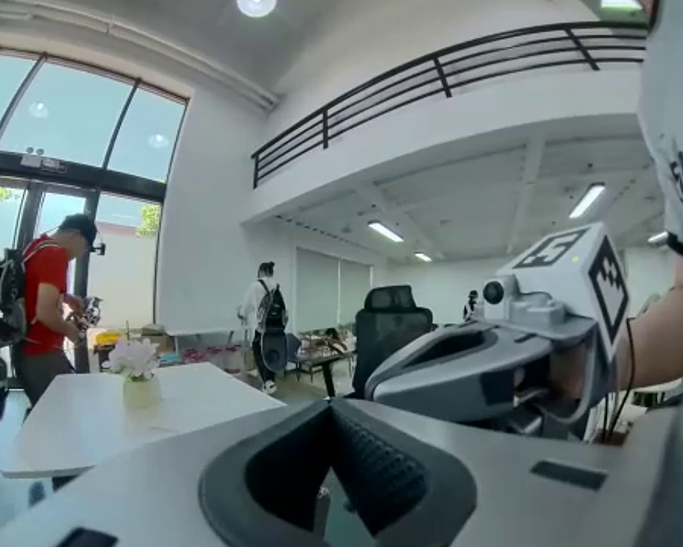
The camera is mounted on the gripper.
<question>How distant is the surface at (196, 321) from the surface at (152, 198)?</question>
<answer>1.92 meters.</answer>
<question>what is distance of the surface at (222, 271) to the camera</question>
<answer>3.26 meters.</answer>
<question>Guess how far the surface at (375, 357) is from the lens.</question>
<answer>1.44 meters.</answer>
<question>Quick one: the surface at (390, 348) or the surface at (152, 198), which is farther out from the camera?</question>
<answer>The surface at (152, 198).</answer>
